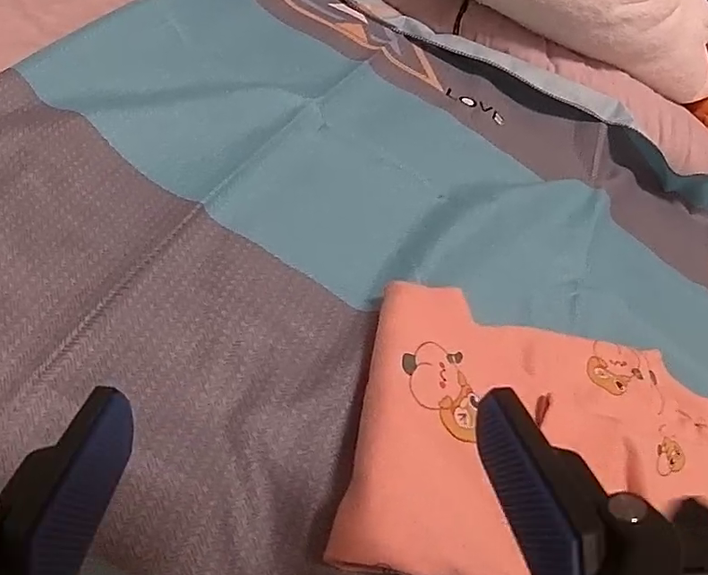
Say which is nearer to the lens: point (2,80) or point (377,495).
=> Point (377,495).
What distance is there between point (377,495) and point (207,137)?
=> 21.8 centimeters.
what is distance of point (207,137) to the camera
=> 30.0 centimeters.
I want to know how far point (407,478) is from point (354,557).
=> 3.6 centimeters.
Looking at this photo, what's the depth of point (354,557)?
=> 17.3 centimeters.
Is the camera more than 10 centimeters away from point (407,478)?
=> Yes.
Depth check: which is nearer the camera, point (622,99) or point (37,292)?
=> Point (37,292).
